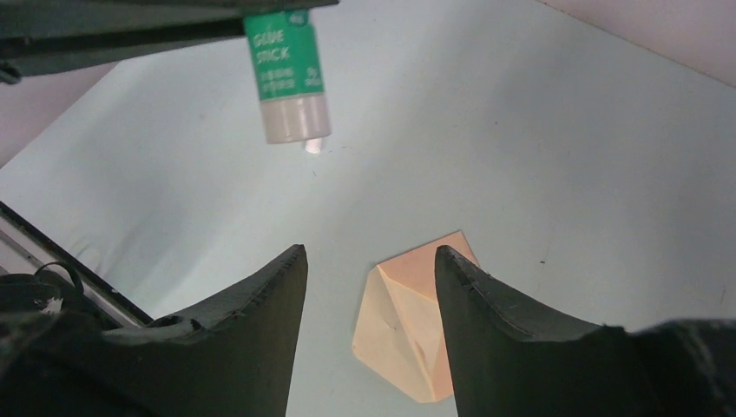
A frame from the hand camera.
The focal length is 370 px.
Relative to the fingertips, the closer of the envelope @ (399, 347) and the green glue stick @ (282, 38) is the green glue stick.
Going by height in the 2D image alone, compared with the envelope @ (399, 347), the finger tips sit higher.
